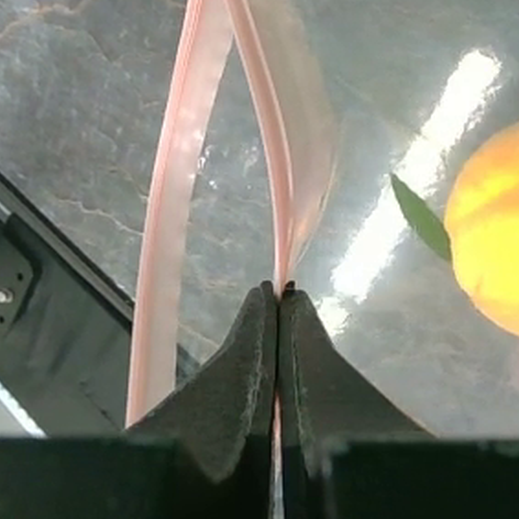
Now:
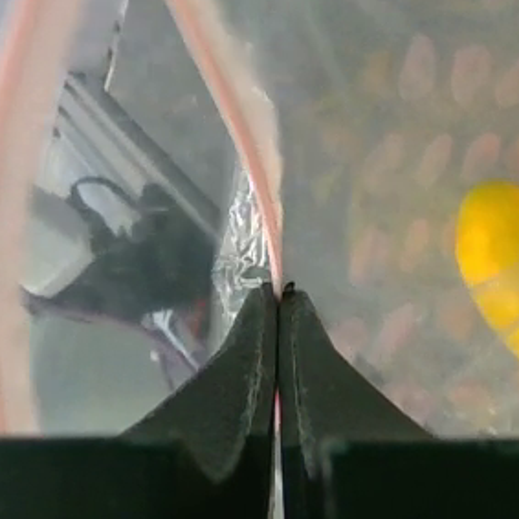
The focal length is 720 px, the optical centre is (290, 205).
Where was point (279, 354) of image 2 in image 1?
on the gripper
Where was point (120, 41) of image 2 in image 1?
out of view
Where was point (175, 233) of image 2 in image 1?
out of view
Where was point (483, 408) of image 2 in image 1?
hidden
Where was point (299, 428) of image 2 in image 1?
on the gripper
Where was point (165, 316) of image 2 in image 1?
out of view
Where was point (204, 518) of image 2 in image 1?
on the gripper
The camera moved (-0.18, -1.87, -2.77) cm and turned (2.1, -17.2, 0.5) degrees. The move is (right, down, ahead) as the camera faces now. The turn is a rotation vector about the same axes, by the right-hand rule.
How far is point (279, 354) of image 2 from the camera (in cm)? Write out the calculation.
In image 1: it moves with the camera, so can't triangulate
Depth: about 10.8 cm
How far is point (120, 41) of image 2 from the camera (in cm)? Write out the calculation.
In image 1: out of view, so can't triangulate
Depth: about 74.0 cm
